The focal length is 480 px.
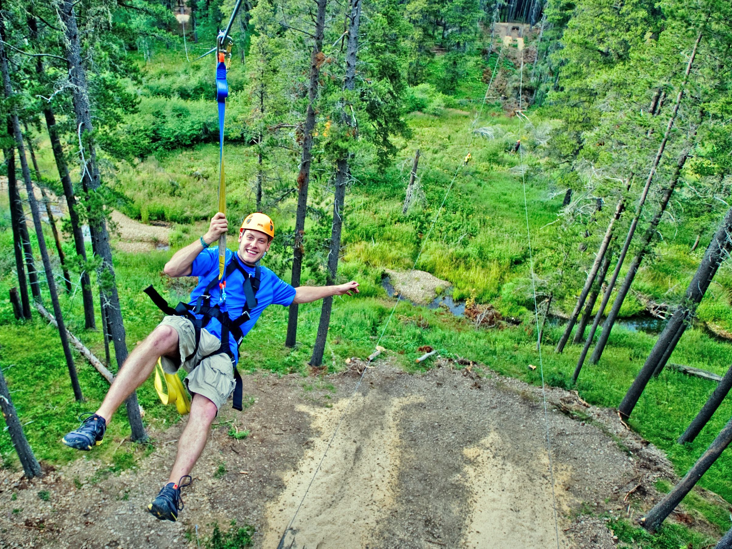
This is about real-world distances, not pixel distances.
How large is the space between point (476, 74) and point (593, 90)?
30.8m

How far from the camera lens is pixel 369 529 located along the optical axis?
323 inches

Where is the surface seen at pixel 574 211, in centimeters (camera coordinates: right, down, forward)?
(647, -195, 1489)

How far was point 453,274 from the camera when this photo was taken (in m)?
21.4

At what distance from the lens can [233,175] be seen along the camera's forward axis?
99.6ft

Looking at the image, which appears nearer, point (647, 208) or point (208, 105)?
point (647, 208)

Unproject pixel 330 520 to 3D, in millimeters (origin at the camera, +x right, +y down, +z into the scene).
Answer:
(-606, 4227, 8243)

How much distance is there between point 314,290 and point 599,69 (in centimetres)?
2055

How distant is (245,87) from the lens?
2543 cm

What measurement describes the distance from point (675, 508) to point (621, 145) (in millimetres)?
10157

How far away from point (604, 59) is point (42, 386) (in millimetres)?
23689

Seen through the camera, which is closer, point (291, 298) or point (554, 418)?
point (291, 298)

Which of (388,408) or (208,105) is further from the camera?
(208,105)

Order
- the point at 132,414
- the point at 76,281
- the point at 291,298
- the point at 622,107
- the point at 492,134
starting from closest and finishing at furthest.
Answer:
the point at 291,298 → the point at 132,414 → the point at 622,107 → the point at 76,281 → the point at 492,134

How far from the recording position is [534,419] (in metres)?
11.8

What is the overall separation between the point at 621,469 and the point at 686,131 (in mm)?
7826

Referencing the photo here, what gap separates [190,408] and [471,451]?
726 centimetres

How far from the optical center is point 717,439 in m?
7.69

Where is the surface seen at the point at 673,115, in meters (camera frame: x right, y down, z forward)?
(7.08, -3.65, 11.01)

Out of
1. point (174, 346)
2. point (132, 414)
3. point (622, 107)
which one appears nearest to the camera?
point (174, 346)

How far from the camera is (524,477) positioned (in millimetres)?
9792

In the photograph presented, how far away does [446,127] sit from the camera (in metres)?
38.6

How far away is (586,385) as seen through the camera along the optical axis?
1390 centimetres
